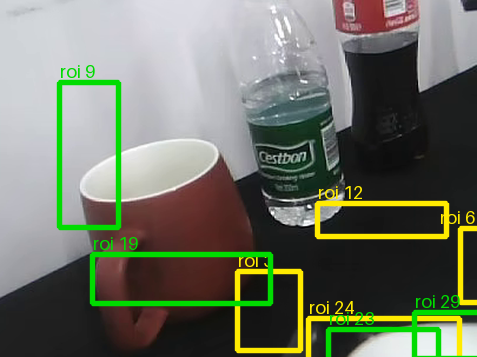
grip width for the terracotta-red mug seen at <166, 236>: 0.081 m
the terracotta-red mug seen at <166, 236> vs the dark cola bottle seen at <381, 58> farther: The dark cola bottle
